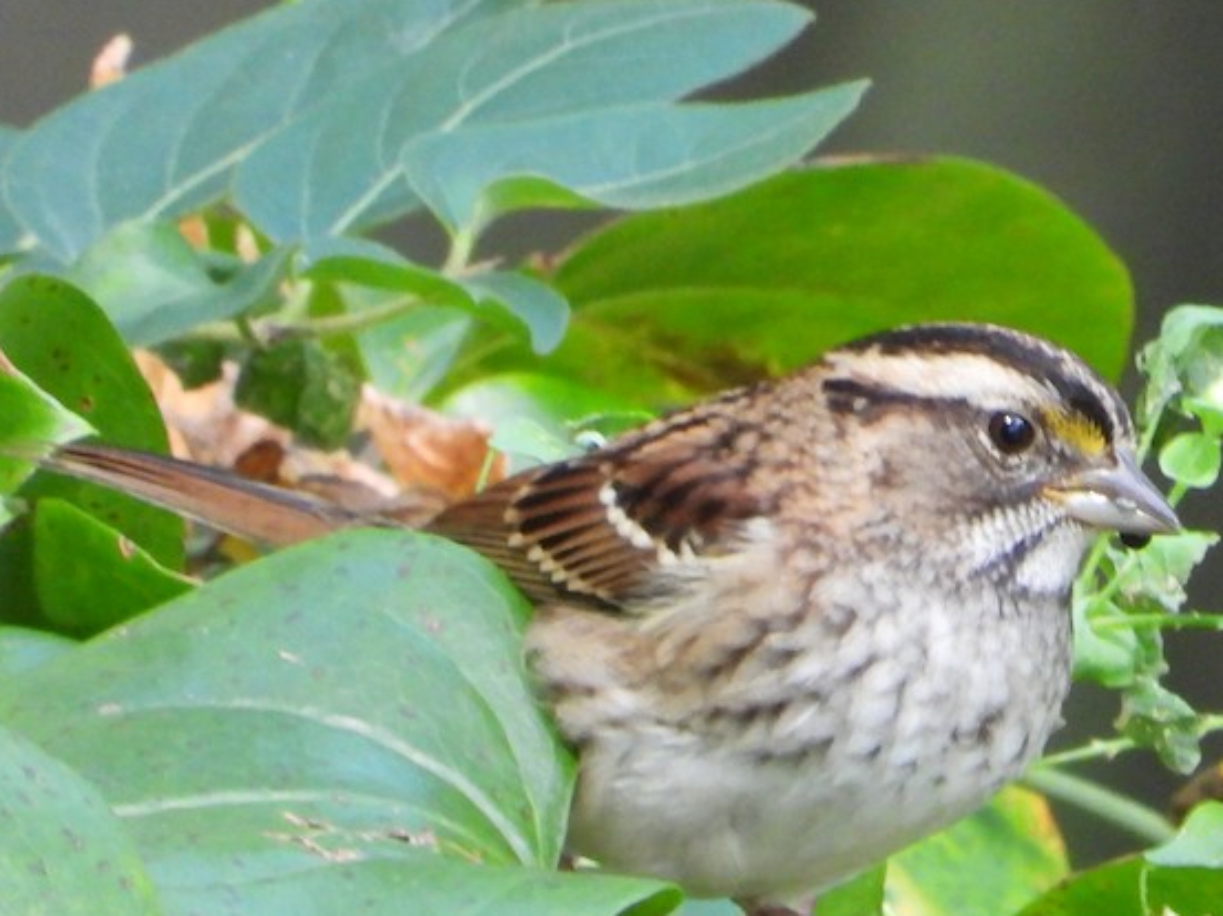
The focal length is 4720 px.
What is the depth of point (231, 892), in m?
0.41
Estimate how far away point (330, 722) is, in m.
0.44
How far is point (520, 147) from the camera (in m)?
0.54
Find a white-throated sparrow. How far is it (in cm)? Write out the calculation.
Pixel: (788, 613)
Edges: (56, 461), (1171, 525)
Size in the image = sqrt((1171 - 56)**2 + (525 - 461)**2) = 1117 px
True size ~ 15.5 cm
Distance from the camera = focal length * true size / size in the image = 4720 * 15.5 / 1117 = 65.5 cm
